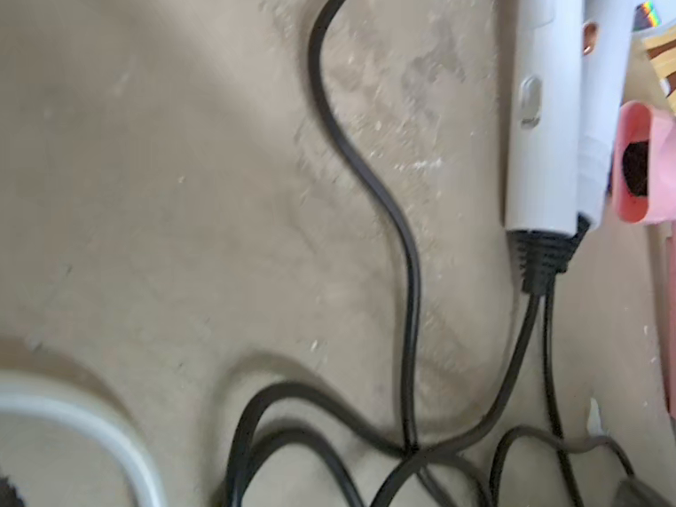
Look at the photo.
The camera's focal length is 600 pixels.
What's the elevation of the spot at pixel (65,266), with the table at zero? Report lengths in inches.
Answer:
0.0 in
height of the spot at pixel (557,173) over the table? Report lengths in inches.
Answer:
1.2 in
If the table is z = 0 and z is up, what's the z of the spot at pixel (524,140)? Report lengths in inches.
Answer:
0.7 in
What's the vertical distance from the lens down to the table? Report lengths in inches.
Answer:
6.0 in
